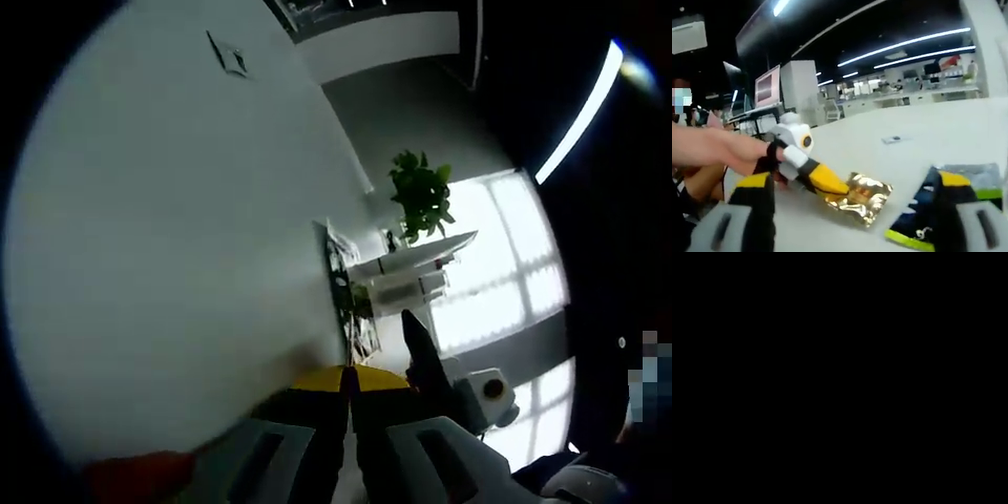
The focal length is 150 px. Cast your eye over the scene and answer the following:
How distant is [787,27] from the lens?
2.718 metres

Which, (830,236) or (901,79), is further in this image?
(901,79)

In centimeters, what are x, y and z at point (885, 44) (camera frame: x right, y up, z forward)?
(145.0, 263.8, 415.4)

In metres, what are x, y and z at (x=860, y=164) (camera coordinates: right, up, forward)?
(0.043, -0.082, 0.308)

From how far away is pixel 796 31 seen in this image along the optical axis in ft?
9.842

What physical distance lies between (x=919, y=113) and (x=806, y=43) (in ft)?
13.182

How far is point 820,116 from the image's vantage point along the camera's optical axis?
413.2 centimetres

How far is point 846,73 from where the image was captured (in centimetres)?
543.9

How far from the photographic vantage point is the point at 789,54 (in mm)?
4270

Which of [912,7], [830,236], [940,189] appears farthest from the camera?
[912,7]

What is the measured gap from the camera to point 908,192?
0.585 ft

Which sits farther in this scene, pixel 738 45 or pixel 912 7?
pixel 912 7

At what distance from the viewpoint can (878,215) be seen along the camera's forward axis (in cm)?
15.2

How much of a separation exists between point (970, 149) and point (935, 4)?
11.349 ft

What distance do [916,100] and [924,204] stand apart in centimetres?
238.5

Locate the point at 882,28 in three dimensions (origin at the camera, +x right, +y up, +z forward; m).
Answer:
(1.075, 2.535, 3.150)

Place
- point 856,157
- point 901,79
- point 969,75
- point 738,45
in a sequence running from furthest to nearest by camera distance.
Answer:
1. point 901,79
2. point 969,75
3. point 738,45
4. point 856,157

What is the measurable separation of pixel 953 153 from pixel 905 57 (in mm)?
5522

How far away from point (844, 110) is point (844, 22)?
2114 mm

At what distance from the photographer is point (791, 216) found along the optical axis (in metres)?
0.175

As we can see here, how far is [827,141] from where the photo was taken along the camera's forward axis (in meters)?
0.546

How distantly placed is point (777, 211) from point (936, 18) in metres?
4.214

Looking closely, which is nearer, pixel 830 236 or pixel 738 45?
pixel 830 236
